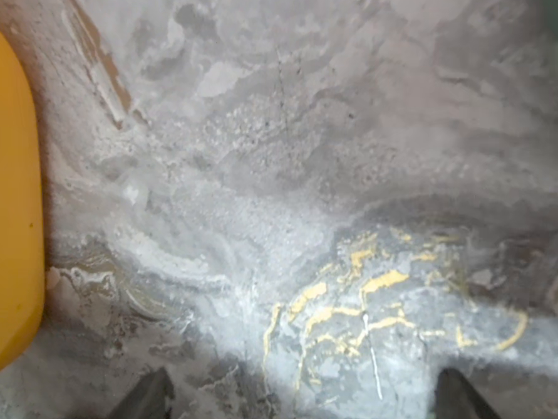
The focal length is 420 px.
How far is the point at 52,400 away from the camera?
0.214 meters

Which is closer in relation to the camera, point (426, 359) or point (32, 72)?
point (426, 359)

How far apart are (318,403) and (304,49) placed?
10.4 centimetres

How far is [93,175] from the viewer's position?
159mm

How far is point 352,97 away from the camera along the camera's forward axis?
0.354 ft

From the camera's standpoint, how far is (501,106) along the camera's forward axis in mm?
93

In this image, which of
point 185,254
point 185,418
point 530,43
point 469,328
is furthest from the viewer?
point 185,418

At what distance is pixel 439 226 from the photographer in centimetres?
10.8

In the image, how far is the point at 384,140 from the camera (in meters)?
0.108

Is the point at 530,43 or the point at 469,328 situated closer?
the point at 530,43

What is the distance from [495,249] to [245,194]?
72mm

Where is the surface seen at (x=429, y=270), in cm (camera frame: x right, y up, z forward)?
(4.1, -1.5, 11.3)

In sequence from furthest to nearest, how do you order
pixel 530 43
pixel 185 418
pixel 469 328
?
1. pixel 185 418
2. pixel 469 328
3. pixel 530 43

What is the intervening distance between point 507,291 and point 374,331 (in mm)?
39

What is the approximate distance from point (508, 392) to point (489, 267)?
0.033m

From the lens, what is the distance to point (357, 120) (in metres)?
0.109

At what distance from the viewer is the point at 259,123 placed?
12.2cm

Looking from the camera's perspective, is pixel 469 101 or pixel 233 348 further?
pixel 233 348

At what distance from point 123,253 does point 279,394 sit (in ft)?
0.240

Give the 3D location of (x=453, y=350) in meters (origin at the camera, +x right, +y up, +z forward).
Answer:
(0.048, -0.035, 0.117)

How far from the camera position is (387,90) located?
4.06 inches

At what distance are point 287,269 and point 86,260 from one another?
88mm

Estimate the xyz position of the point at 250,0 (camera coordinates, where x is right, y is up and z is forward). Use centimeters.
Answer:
(-0.8, 5.4, 11.2)
